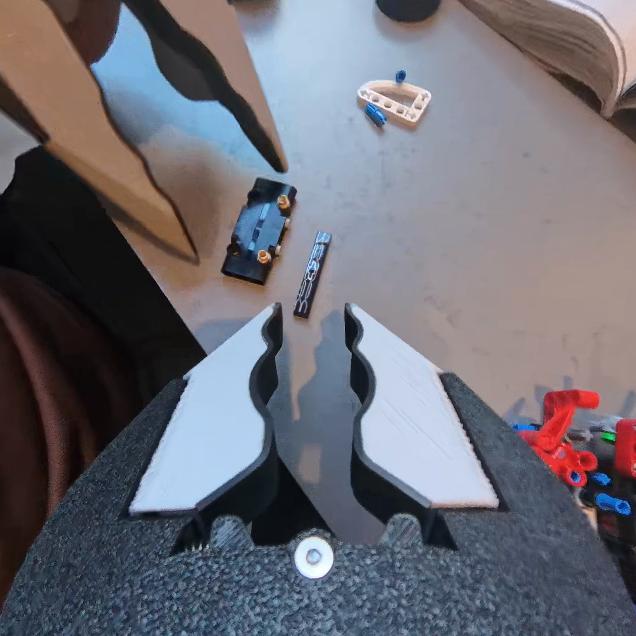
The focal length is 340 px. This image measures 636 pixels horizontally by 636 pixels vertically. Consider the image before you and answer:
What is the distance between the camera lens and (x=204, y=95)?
7.04 inches

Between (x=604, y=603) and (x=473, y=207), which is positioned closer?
(x=604, y=603)

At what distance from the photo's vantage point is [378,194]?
19.4cm

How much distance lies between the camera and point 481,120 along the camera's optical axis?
0.209m

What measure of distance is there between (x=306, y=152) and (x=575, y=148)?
0.157 metres

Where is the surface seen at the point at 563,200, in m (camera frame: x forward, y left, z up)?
(0.195, -0.138, 0.065)

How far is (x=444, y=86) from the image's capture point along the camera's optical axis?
0.709ft

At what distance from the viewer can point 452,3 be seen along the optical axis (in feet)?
0.770

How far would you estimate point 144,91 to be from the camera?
0.693 ft

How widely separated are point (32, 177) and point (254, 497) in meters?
0.362

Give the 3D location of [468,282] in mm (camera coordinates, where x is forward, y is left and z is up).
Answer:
(180, -80, 17)

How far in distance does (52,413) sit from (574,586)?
0.220 metres

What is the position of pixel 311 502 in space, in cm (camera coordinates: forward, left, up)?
(14.8, 0.3, -8.5)

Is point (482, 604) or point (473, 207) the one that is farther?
point (473, 207)

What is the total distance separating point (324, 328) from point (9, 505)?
0.170 m

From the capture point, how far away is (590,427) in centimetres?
15.5

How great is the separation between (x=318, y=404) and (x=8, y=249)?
0.283 meters

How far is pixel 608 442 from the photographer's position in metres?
0.143

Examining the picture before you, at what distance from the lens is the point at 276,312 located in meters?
0.128

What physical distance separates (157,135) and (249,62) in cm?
8.0
